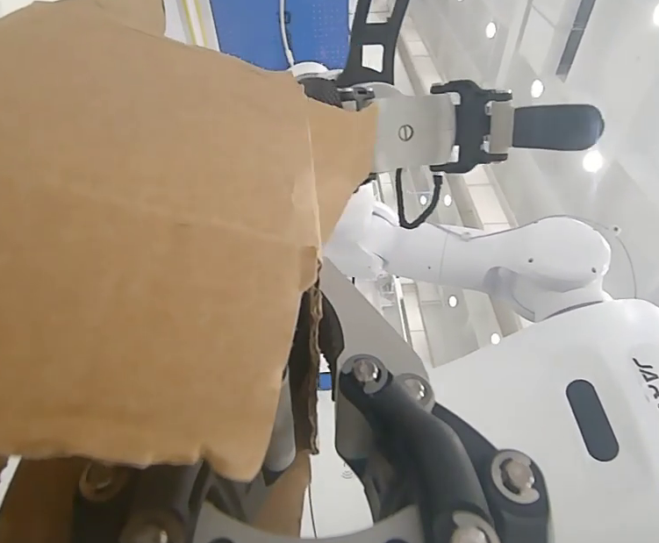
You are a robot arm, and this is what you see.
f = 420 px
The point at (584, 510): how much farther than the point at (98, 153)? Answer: Approximately 26.5 cm.
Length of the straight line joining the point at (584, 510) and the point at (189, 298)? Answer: Approximately 39.5 cm.
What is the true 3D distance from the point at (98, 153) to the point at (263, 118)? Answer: Approximately 3.4 cm.
